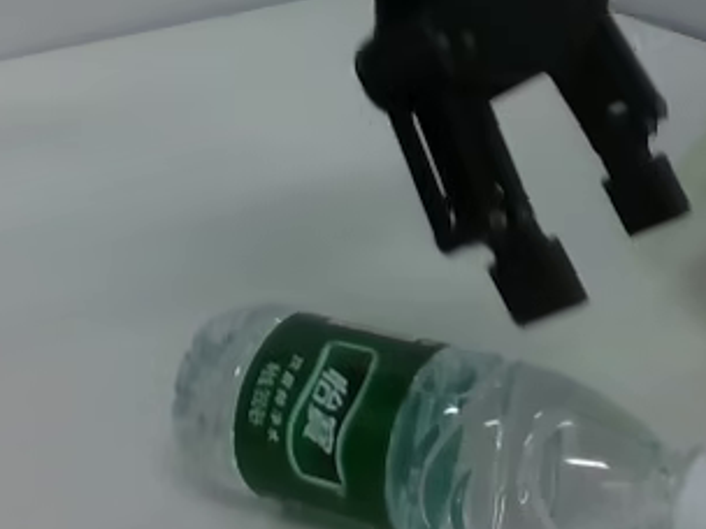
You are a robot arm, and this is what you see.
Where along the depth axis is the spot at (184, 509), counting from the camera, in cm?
46.4 cm
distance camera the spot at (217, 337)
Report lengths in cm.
44.9 cm
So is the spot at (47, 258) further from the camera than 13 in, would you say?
yes
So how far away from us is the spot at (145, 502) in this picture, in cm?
47.1 cm
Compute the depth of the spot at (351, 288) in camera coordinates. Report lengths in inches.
23.7 in
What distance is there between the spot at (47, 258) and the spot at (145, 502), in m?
0.219 m
